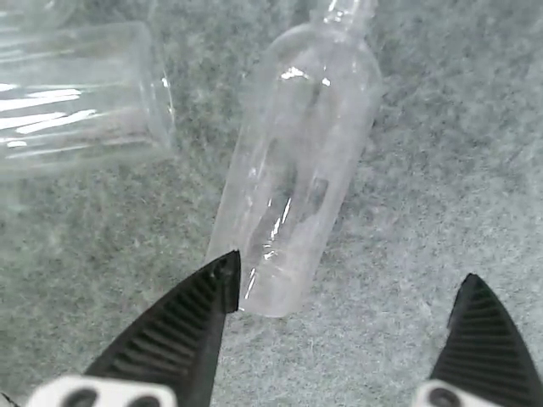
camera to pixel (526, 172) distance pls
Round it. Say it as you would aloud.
Seventeen centimetres
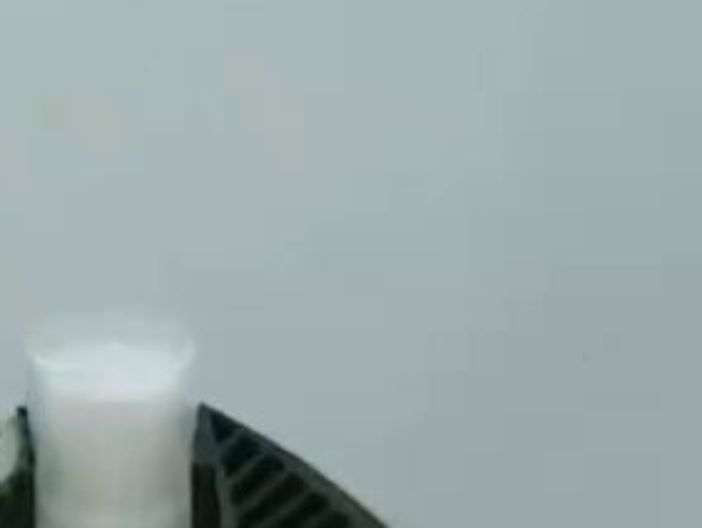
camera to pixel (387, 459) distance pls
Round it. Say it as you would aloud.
Sixty centimetres
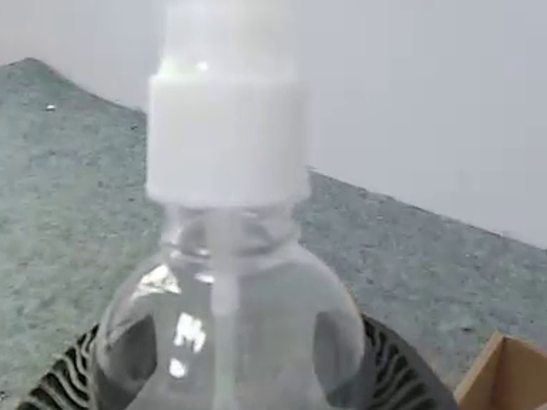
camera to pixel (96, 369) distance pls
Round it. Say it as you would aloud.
Ten centimetres
